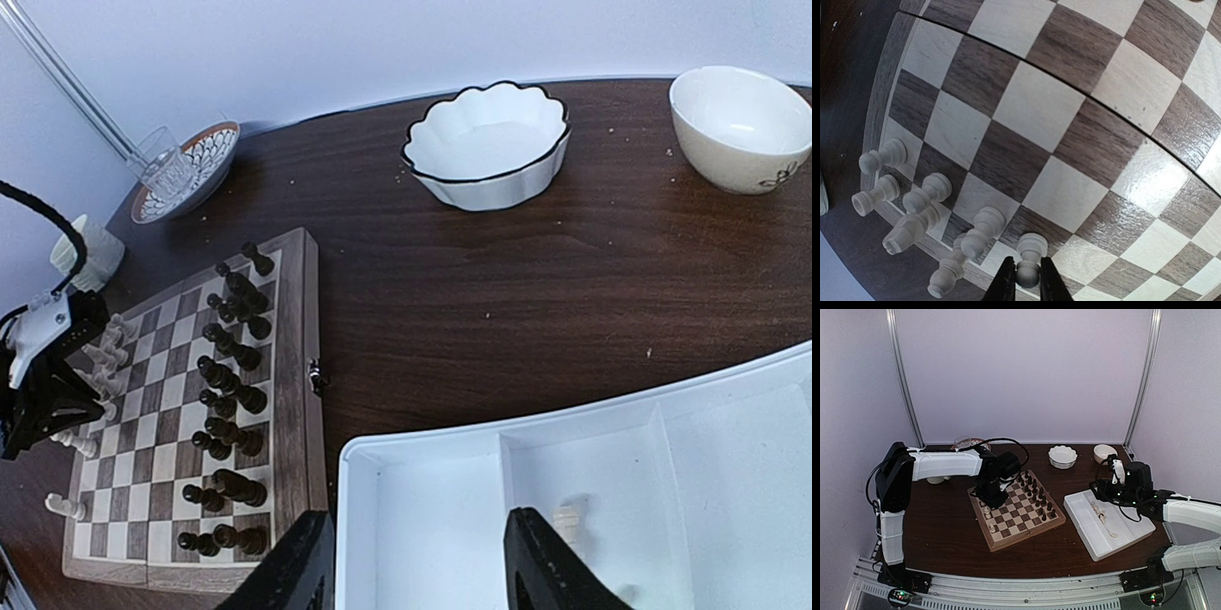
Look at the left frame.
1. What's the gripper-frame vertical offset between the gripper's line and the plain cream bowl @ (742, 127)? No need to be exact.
up: 113 millimeters
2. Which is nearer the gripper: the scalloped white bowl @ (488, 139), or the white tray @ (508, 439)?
the white tray
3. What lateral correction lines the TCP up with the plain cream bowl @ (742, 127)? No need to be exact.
right: 264 millimeters
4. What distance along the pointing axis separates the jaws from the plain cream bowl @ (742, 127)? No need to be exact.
229 millimeters
